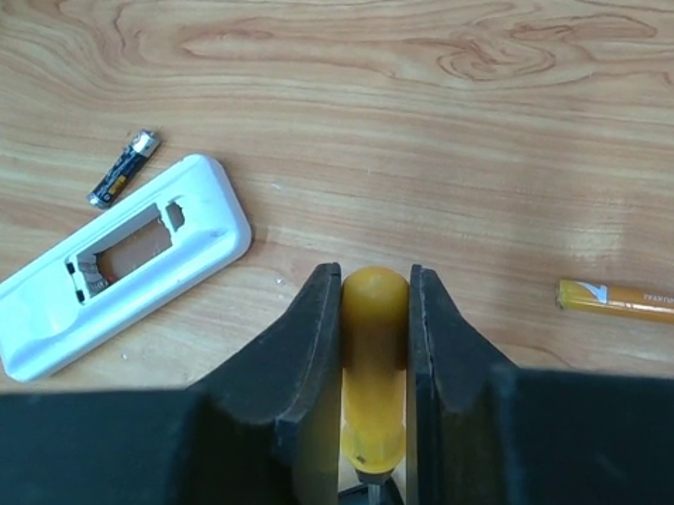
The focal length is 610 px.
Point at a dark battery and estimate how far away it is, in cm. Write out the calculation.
Position in the image: (143, 145)
Endpoints: (96, 206), (152, 133)
Size in the image = √((152 − 96)² + (206 − 133)²) = 92 px
True size ≈ 4.3 cm
Depth = focal length × true size ÷ size in the image = 610 × 4.3 ÷ 92 = 28.5 cm
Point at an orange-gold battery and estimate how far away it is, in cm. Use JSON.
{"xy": [599, 298], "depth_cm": 20.9}
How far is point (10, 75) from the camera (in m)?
0.32
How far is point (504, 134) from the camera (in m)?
0.24
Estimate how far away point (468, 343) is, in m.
0.10
